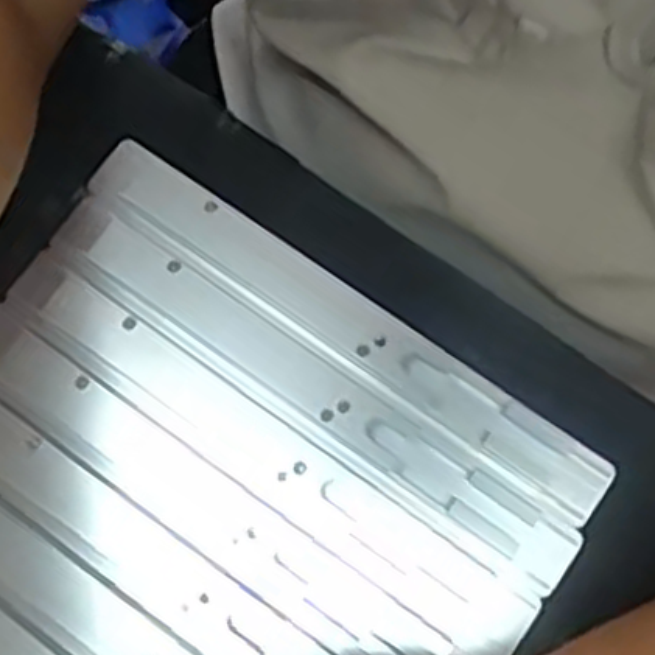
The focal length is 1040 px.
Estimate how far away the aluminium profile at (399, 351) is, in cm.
37.2
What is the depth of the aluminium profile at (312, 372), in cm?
36.5
